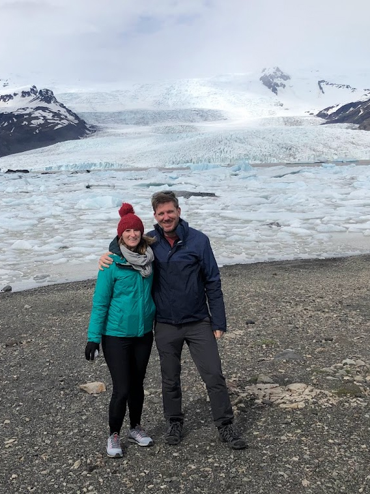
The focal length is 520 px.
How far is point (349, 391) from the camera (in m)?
3.531
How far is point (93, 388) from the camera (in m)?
3.918
